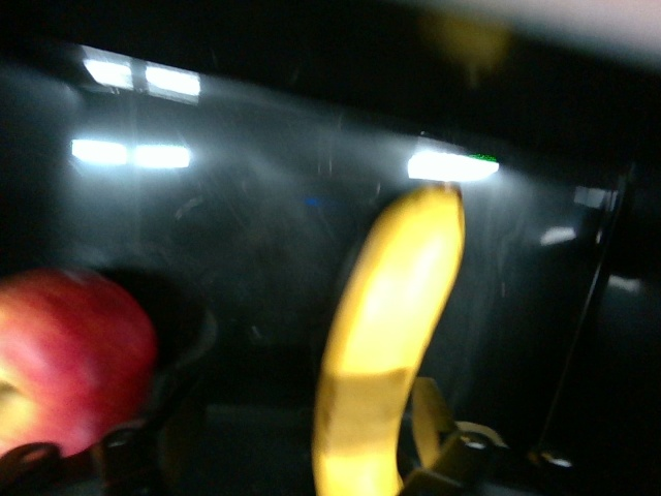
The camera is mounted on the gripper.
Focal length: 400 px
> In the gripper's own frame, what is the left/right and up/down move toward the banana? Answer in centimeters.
Right: 3.4 cm, then up: 4.1 cm
